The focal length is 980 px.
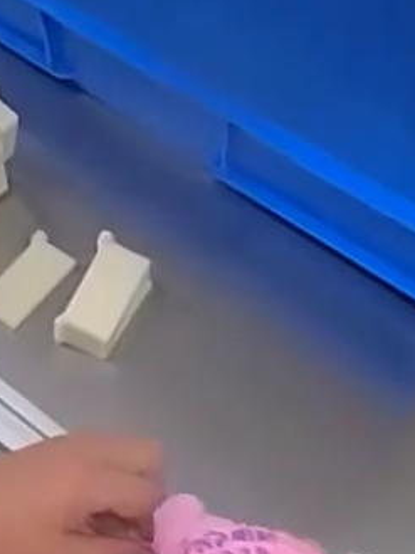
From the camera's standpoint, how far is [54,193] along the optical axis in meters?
0.796

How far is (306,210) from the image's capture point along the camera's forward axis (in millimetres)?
750

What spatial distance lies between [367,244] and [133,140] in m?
0.213

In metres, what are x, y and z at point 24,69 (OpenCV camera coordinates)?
(-0.157, -0.176, 0.854)

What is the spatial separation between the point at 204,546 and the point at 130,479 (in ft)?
0.241

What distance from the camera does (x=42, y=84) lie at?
2.805ft

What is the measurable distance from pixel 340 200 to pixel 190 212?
0.401 feet

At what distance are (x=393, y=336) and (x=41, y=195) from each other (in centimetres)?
30.0

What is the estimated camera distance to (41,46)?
817mm

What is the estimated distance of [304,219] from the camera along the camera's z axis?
75.4 centimetres

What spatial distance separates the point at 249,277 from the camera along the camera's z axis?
30.37 inches

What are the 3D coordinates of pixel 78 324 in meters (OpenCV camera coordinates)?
(-0.089, 0.033, 0.669)

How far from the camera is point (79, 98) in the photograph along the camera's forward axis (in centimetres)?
84.5

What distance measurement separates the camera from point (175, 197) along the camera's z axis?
793 millimetres

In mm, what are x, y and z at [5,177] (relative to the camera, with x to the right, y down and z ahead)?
(-158, -77, 770)

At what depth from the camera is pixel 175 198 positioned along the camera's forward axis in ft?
2.602
